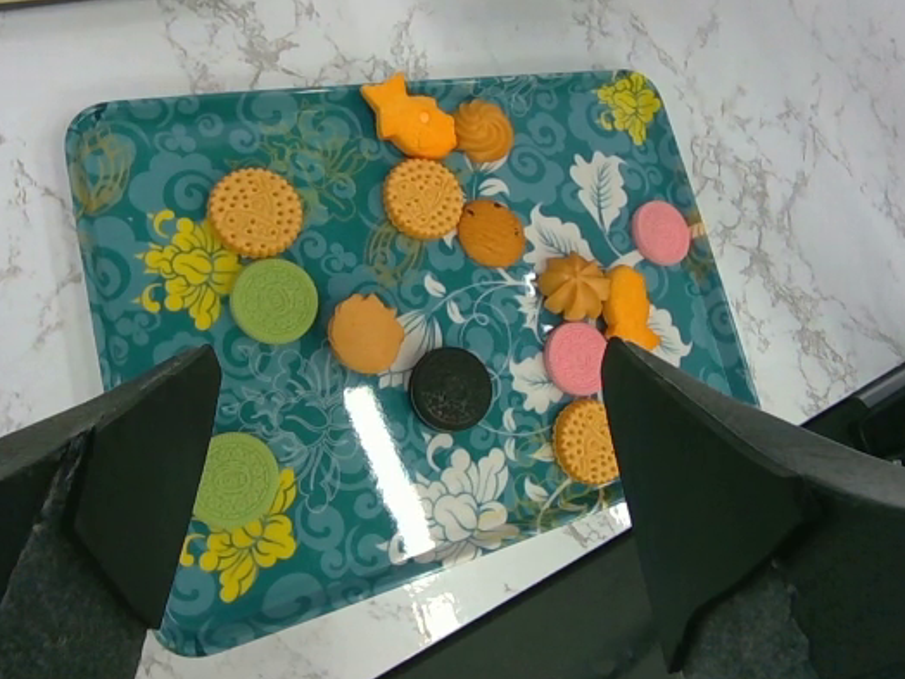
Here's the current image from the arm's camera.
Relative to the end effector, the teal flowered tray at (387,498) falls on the left.
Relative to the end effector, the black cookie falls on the right.
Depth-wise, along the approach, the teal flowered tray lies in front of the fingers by 5.3 centimeters.
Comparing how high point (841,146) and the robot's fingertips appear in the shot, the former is higher.
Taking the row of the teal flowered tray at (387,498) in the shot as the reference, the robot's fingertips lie above it.
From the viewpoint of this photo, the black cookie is 36.0 centimeters away.
